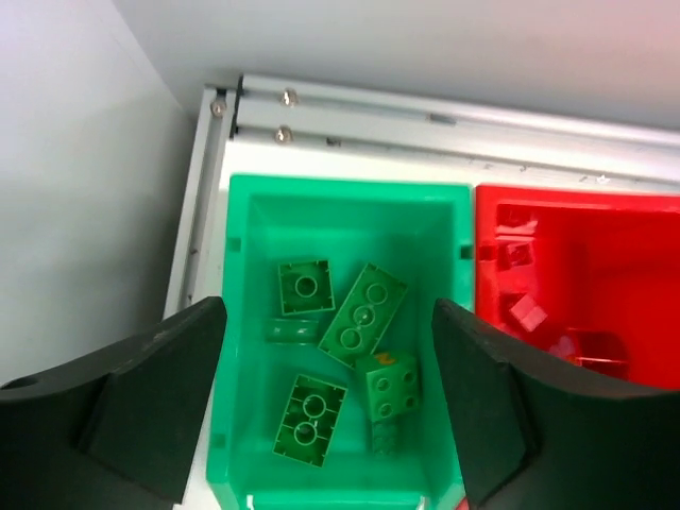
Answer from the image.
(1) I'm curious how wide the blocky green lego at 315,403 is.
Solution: 2.9 cm
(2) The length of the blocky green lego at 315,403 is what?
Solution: 4.6 cm
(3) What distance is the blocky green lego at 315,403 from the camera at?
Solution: 24.2 cm
